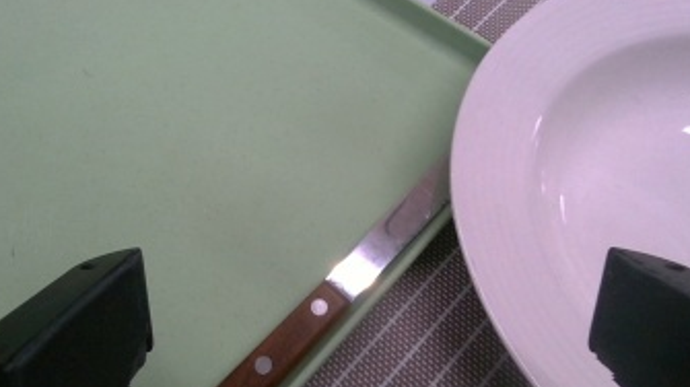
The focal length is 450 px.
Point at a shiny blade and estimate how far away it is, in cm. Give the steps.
Position in the image: (353, 274)
Edge pixels: (386, 217), (411, 241)
Span in pixels = sqrt((411 - 386)^2 + (241 - 217)^2) = 35 px
Real span ≈ 1.4 cm
Distance = focal length * real span / span in pixels = 450 * 1.4 / 35 = 18.0 cm
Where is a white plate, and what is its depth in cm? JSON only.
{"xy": [608, 153], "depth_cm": 18.2}
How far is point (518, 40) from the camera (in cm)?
17.3
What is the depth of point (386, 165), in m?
0.195
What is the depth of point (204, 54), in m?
0.220
